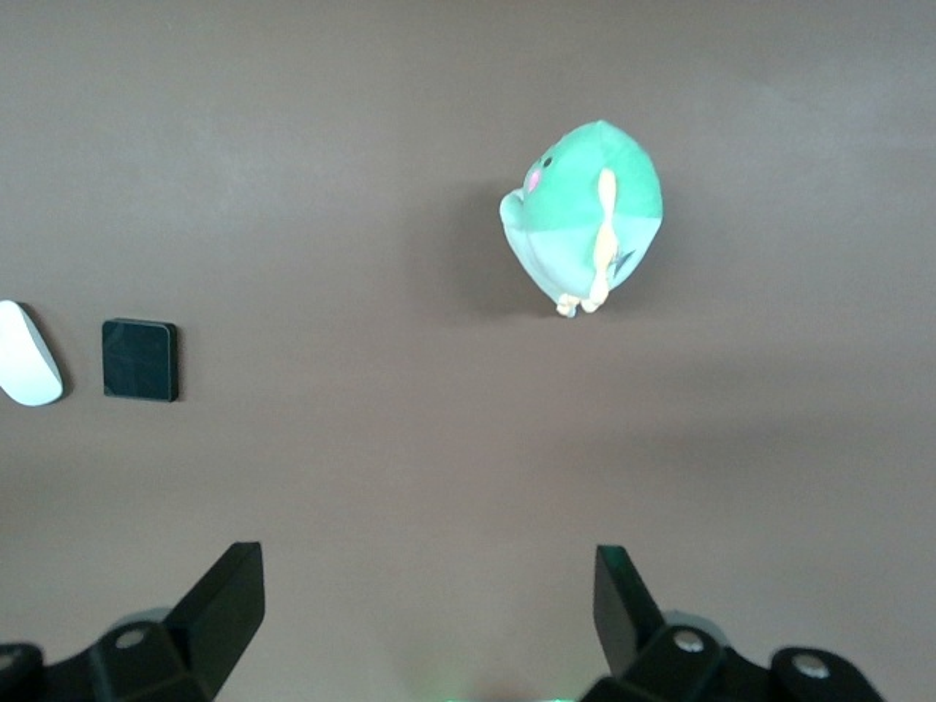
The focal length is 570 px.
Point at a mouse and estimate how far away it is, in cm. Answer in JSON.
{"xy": [31, 379], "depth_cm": 60.1}
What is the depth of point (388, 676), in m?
0.670
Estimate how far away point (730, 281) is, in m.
0.577
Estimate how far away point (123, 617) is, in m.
0.662
